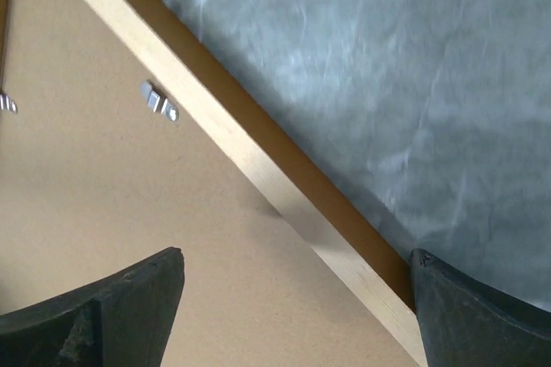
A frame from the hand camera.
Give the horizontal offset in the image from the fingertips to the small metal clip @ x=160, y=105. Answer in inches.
Close to 2.5 inches to the left.
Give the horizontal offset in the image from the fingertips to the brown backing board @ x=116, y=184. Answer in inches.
Close to 4.1 inches to the left.
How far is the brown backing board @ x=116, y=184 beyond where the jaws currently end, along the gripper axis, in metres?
0.070 metres from the fingertips.
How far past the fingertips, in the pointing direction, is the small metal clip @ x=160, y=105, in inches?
That'd be 2.7 inches.
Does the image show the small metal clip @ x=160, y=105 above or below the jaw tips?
The small metal clip @ x=160, y=105 appears above the jaw tips in the image.
